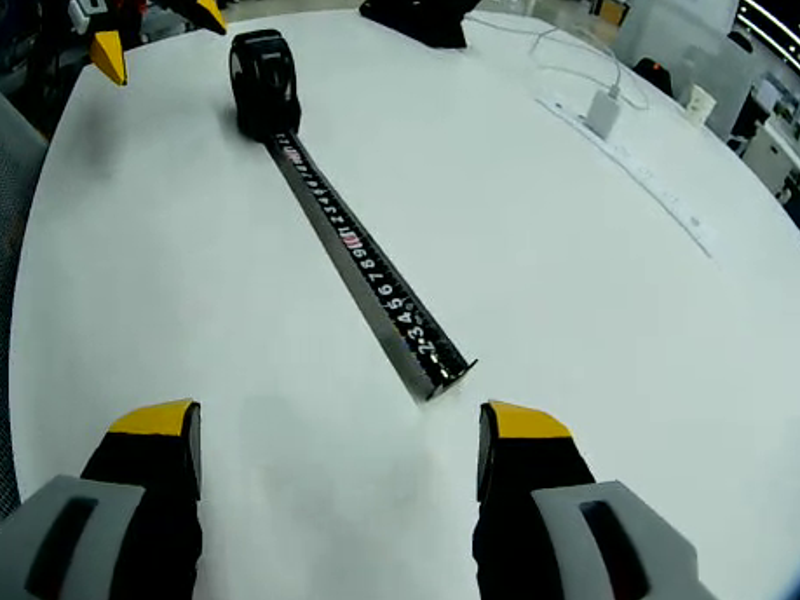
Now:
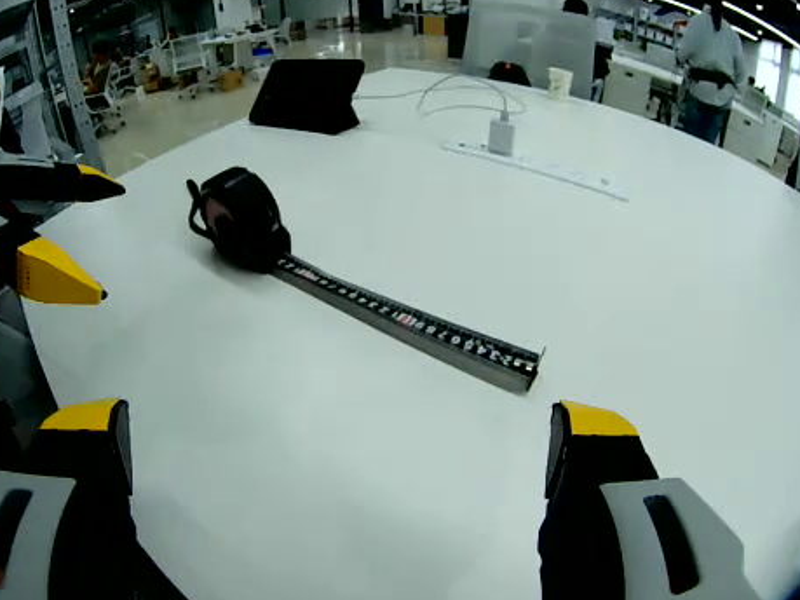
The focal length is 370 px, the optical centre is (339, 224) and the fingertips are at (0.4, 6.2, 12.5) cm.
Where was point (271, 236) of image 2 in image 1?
[279, 106]
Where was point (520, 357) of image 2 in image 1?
[443, 355]
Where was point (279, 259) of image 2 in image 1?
[280, 132]
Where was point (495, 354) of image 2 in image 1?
[417, 333]
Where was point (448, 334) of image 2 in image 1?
[383, 278]
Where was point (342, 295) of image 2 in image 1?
[310, 187]
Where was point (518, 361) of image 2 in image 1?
[437, 358]
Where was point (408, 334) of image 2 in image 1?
[344, 256]
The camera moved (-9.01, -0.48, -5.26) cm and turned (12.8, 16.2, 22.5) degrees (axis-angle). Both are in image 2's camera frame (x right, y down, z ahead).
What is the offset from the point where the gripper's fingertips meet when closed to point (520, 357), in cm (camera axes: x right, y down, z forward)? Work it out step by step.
In image 1: (443, 355)
Lens distortion: too large to triangulate
Depth ≈ 21.6 cm
Right of the camera ≈ 12.2 cm
Down from the camera ≈ 9.0 cm
From the fingertips = (right, down, depth) − fingertips = (12.2, 9.0, 21.6) − (0.4, 6.2, 12.5) = (11.8, 2.8, 9.1) cm
Between the fingers? no
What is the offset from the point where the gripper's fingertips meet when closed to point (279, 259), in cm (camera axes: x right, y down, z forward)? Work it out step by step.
In image 1: (280, 132)
Lens distortion: small
With the camera's turn undone = (280, 132) rotated by (-12.8, -16.2, -22.5) degrees = (152, 263)
Parallax in x = 152 − 279 = -127 px
Pixels from centre = 152 − 339 = -187 px
Depth = (focal length × move right − pixels from centre × move ahead) / parallax = (370 × (-9.01) − (-187) × (-5.26)) / (-127) = (-3333.7 − 983.62) / (-127) = -4317.32 / (-127) = 34.0 cm
Right of the camera = (x − centre x) × depth / focal length = (279 − 339) × 34.0 / 370 = -5.5 cm
Down from the camera = (y − centre y) × depth / focal length = (259 − 224) × 34.0 / 370 = 3.2 cm
From the fingertips = (right, down, depth) − fingertips = (-5.5, 3.2, 34.0) − (0.4, 6.2, 12.5) = (-5.9, -3.0, 21.5) cm
Between the fingers? no
